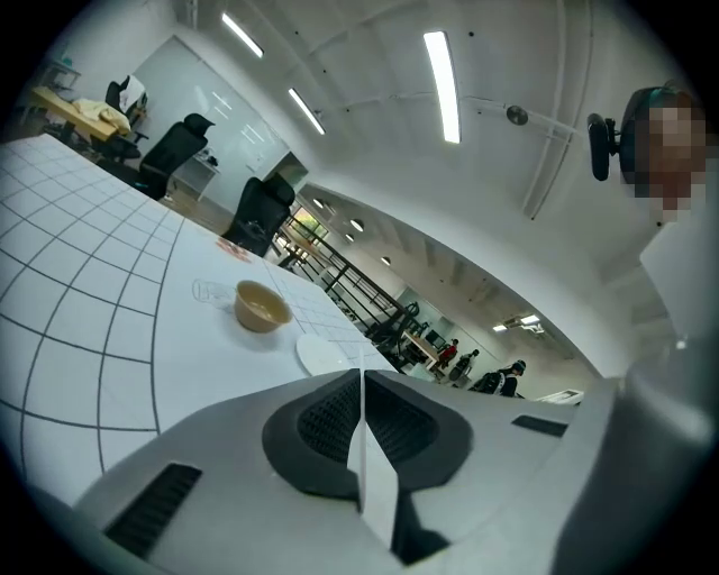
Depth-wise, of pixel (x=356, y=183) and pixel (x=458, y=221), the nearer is pixel (x=458, y=221).
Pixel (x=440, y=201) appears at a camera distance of 2.65 m.
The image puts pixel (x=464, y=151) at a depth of 2.08 m.
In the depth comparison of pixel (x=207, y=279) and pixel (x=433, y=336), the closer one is pixel (x=207, y=279).
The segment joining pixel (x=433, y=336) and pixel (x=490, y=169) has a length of 4.46 m.
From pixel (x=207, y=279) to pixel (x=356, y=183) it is 4.23 m.
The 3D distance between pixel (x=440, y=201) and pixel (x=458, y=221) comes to 0.53 m.
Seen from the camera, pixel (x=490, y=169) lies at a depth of 1.99 m.
